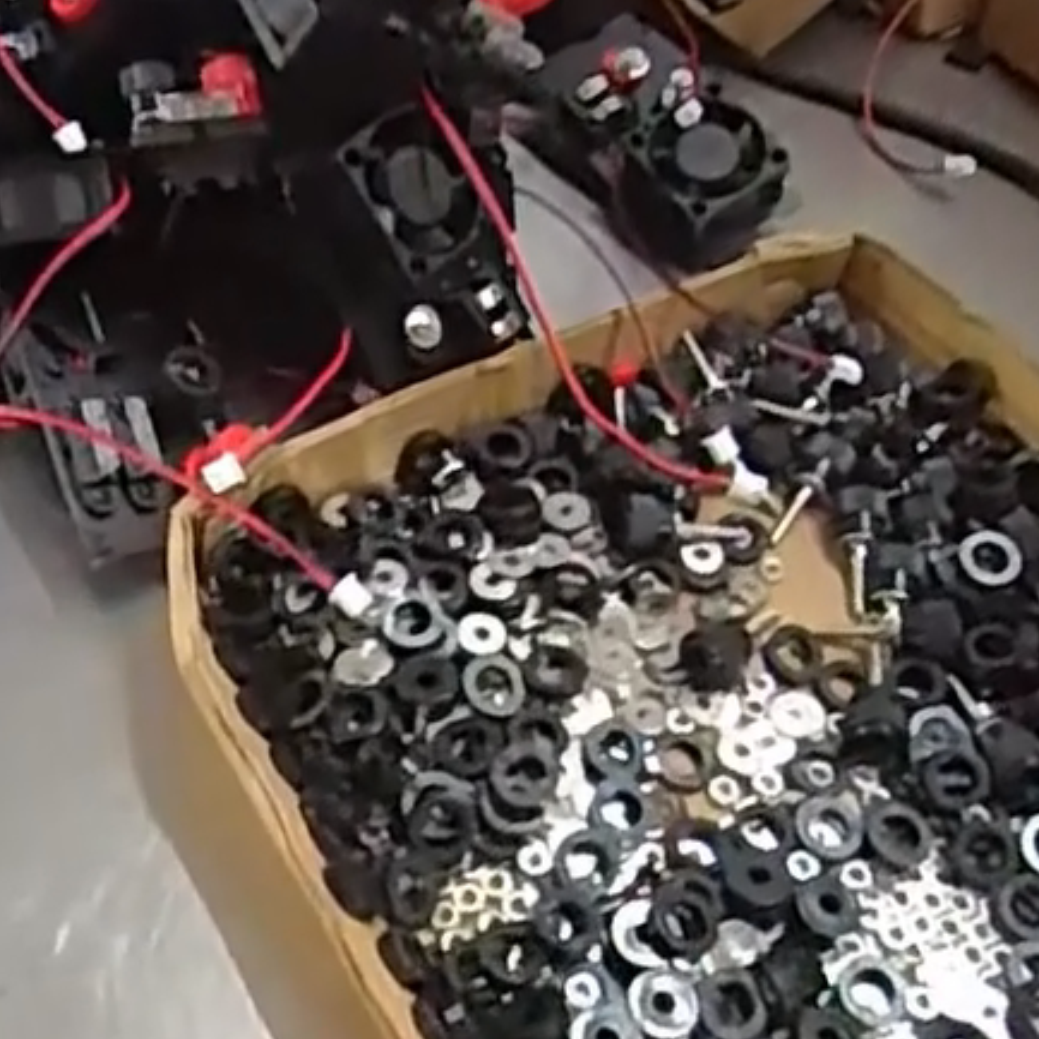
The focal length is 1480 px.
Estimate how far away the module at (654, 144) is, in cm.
48.5
